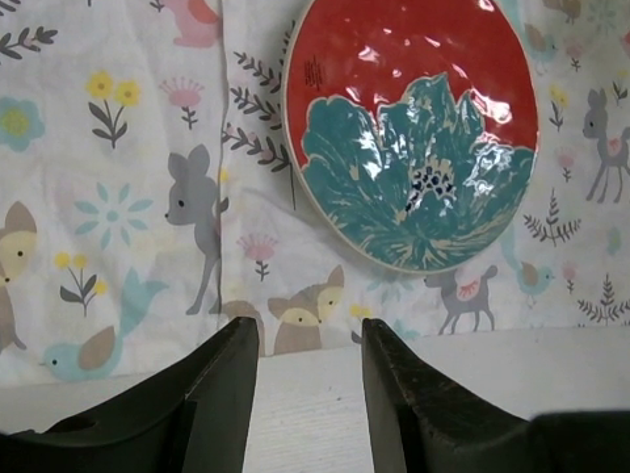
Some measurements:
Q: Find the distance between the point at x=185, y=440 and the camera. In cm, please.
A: Somewhere near 7.5 cm.
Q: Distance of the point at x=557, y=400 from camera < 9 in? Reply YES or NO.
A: NO
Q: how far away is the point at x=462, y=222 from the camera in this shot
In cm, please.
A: Somewhere near 38.3 cm.
